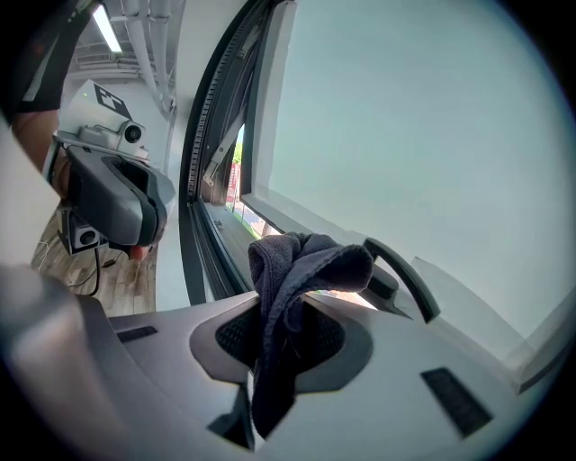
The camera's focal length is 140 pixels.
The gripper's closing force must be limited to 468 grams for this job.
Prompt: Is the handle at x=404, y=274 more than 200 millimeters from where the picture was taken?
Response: Nope.

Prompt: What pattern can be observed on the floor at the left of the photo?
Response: The floor shows a wood-grain plank pattern.

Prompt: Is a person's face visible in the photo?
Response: No, none is visible.

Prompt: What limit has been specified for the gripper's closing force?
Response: The closing force is limited to 468 grams.

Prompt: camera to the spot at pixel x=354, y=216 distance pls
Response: 205 millimeters.

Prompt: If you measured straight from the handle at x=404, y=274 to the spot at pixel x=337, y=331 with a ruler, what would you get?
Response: 99 millimeters.

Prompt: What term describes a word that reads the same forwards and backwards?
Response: A palindrome

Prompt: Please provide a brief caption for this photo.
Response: Gripper holding a dark cloth beside a window

